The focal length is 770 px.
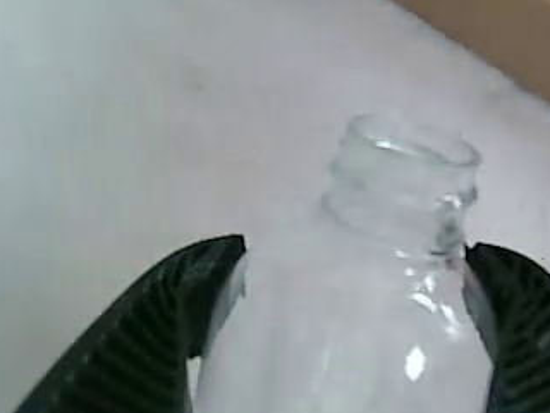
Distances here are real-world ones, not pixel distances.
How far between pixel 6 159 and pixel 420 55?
139mm

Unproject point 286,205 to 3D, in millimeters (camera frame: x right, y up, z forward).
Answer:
(4, 0, 250)

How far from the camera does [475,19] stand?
0.242 meters

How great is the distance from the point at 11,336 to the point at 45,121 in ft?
0.221

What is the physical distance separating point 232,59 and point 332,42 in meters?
0.035

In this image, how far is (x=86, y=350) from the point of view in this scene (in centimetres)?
10.3

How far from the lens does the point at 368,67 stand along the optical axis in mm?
264

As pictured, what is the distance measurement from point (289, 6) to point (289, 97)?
35 mm

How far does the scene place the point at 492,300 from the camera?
0.115 meters

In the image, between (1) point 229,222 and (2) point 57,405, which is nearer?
(2) point 57,405

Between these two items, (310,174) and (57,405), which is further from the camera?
(310,174)

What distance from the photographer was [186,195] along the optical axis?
0.250m

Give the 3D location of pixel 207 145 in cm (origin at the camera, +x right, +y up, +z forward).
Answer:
(-2.2, 2.0, 25.5)

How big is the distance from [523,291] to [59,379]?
0.214 feet

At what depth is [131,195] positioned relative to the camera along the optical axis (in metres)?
0.249

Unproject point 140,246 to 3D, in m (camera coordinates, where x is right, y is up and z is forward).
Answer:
(-0.041, -0.012, 0.245)

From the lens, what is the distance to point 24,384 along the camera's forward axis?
23.3cm

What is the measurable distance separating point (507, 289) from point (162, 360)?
0.051 m

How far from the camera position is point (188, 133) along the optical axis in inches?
10.06

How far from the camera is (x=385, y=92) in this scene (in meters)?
0.262
